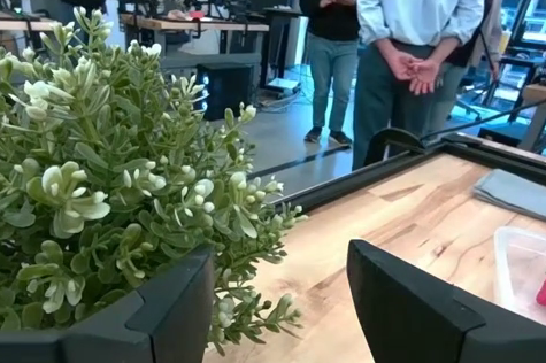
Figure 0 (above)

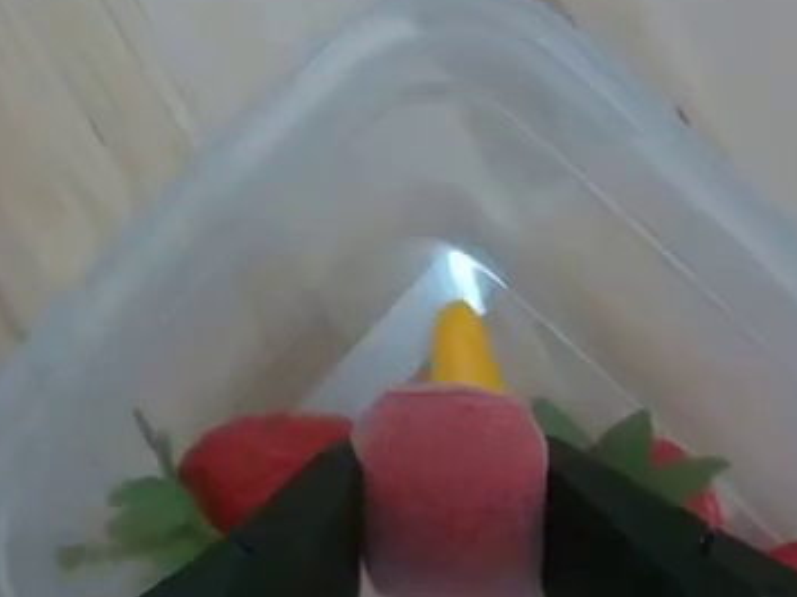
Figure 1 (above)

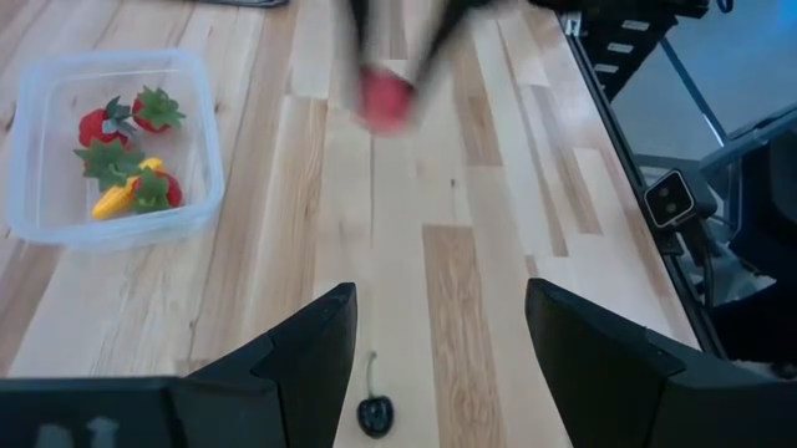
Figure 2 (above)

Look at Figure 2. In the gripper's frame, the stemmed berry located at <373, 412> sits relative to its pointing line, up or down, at 5.7 in down.
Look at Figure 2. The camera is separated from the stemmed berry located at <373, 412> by 10.2 in.
